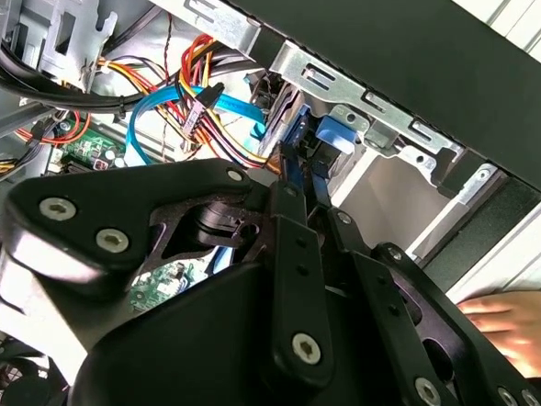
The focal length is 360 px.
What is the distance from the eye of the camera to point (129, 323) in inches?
2.54

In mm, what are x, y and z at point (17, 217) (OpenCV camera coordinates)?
(-44, 2, 63)

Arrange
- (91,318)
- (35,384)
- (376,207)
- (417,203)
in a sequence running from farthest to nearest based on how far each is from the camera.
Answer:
1. (35,384)
2. (376,207)
3. (417,203)
4. (91,318)

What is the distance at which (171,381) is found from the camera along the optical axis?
0.06 meters

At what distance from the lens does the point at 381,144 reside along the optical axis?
0.523ft

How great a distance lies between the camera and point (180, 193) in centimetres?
9.1

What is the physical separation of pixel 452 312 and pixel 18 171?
1.227ft

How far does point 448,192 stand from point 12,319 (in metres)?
0.15

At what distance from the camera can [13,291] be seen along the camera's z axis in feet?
0.23

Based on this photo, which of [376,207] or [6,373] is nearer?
[376,207]

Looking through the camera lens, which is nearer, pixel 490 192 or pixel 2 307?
pixel 2 307

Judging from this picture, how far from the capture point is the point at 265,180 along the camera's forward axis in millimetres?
138

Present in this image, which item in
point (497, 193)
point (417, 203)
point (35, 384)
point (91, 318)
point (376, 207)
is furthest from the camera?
point (35, 384)

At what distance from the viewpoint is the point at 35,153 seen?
0.31 metres

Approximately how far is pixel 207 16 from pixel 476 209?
0.13 m

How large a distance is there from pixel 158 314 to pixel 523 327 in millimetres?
411

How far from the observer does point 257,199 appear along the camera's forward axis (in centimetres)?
11.8

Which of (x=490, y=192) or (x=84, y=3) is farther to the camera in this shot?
(x=84, y=3)

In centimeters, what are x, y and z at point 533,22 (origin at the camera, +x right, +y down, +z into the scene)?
(20.1, -13.8, 27.1)

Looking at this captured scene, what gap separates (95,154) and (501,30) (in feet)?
1.14

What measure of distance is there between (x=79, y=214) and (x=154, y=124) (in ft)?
0.85

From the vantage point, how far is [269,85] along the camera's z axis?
266 mm

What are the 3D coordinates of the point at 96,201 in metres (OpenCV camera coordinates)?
(-0.036, 0.000, 0.075)
